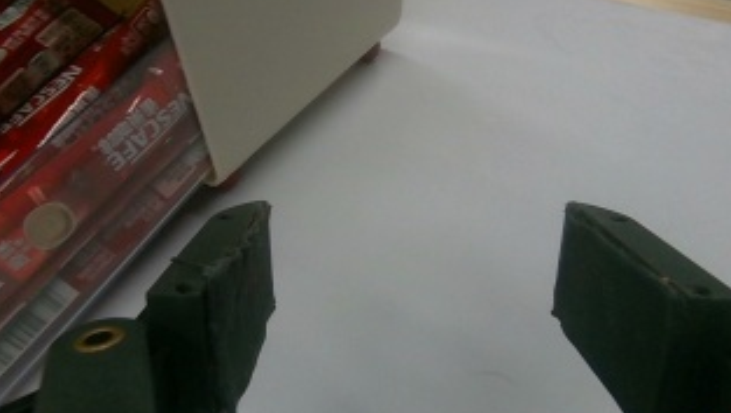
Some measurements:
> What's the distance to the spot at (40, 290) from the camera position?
15.5 centimeters.
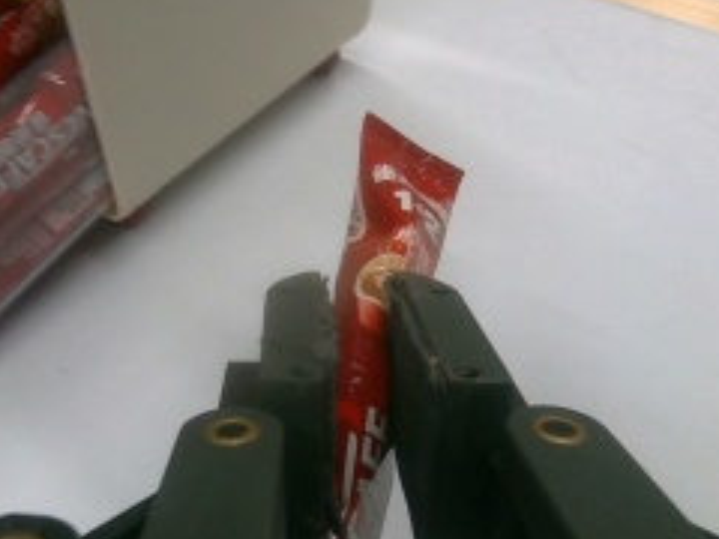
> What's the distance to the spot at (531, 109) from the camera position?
29.5 centimeters.
